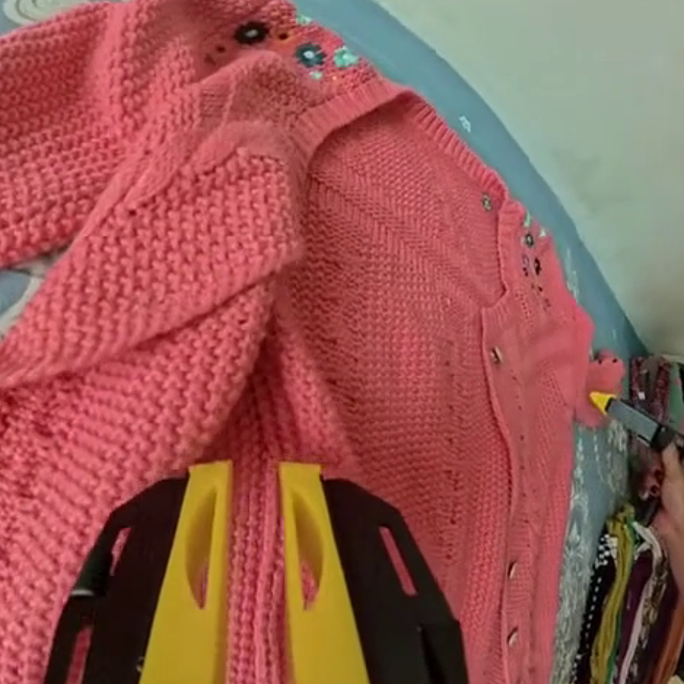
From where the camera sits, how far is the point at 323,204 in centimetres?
26.5

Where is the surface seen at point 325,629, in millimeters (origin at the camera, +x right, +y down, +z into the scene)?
(-1, 52, 63)

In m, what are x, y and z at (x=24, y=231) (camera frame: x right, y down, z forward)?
(-0.131, -0.060, 0.145)

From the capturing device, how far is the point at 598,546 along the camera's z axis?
2.234 feet

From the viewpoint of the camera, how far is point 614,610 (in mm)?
597

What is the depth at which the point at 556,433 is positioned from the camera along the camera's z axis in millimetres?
457

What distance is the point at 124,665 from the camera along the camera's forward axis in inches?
1.86

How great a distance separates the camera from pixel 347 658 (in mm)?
58

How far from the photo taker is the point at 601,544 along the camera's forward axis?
67.9cm

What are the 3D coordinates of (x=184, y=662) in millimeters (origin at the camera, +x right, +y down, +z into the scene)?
(-26, 54, 51)

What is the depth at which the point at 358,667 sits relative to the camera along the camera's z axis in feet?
0.184

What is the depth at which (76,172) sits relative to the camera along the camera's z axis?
163 mm
